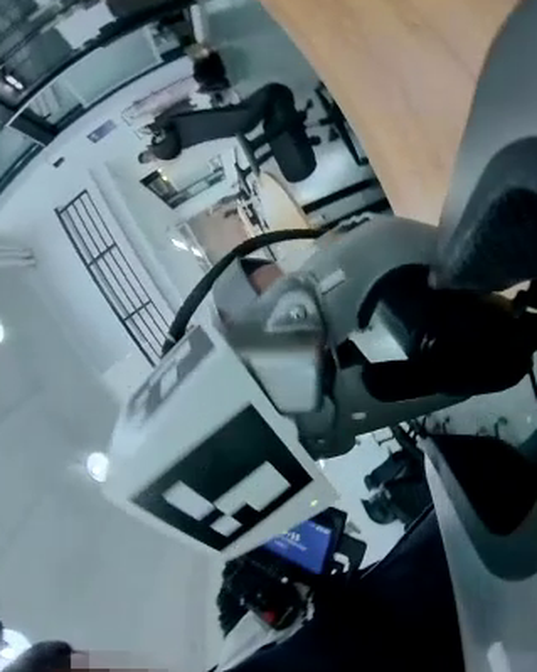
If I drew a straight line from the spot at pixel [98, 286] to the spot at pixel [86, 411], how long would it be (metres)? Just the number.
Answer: 1.949
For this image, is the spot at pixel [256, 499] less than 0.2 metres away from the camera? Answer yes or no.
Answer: yes
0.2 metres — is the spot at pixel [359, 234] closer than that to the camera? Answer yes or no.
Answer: yes
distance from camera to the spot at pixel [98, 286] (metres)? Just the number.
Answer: 3.851
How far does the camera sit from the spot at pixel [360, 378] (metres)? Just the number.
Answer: 0.127
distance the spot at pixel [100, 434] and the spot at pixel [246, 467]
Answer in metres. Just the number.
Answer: 4.613
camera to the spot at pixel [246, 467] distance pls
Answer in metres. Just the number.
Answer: 0.096
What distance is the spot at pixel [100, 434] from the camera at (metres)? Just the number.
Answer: 3.573
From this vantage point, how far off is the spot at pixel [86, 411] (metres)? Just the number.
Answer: 3.570
